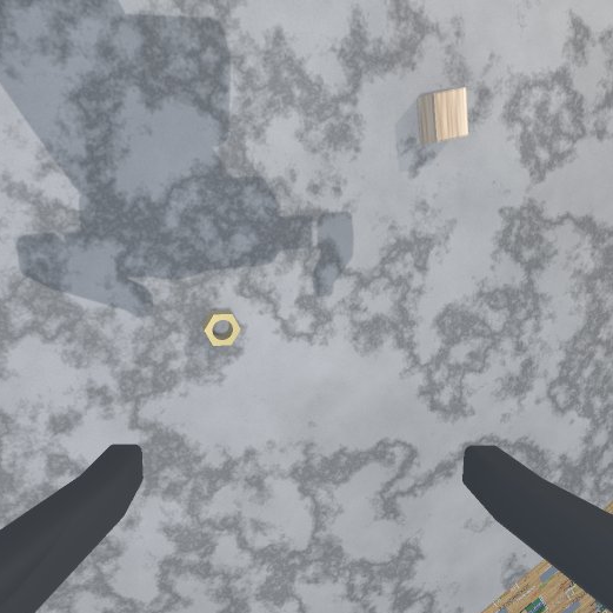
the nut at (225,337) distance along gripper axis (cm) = 11.9
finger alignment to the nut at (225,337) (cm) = left 2.8; up 0.9
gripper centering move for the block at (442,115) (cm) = right 7.8; up 11.7
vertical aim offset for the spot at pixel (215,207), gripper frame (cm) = up 7.3
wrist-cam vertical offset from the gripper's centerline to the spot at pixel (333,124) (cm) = up 11.3
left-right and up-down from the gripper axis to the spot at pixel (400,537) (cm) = right 8.3; down 13.6
